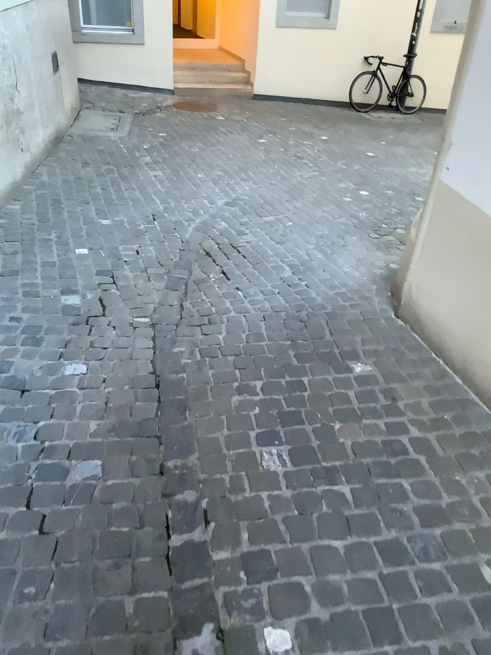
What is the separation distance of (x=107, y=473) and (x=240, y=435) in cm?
50

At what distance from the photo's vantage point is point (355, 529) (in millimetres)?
1664

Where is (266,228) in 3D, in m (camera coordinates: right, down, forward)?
(0.16, -0.71, 4.17)

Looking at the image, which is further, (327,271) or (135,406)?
(327,271)

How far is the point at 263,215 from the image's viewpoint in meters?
4.45

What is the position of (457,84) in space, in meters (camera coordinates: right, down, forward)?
(0.90, -1.00, 2.30)

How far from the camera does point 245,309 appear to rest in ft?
9.71

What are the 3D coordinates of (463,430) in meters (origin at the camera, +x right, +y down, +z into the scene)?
(0.84, 0.42, 2.08)

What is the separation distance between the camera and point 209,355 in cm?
254

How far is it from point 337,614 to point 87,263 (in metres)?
2.56

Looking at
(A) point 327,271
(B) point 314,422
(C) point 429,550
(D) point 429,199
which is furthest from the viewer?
(A) point 327,271

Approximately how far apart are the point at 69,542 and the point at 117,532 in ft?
0.46

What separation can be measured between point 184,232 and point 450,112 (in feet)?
6.96

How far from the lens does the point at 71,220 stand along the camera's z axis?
3.97m

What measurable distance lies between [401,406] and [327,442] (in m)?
0.40

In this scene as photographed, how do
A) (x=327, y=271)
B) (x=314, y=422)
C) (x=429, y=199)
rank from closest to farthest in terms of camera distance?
1. (x=314, y=422)
2. (x=429, y=199)
3. (x=327, y=271)

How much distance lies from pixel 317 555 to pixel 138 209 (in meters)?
3.33

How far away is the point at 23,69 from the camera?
4.45 m

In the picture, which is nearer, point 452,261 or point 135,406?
point 135,406

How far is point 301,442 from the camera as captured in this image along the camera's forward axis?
2.01m

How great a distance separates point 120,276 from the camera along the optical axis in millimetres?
3256

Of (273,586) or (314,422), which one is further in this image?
(314,422)

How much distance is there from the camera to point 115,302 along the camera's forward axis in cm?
296
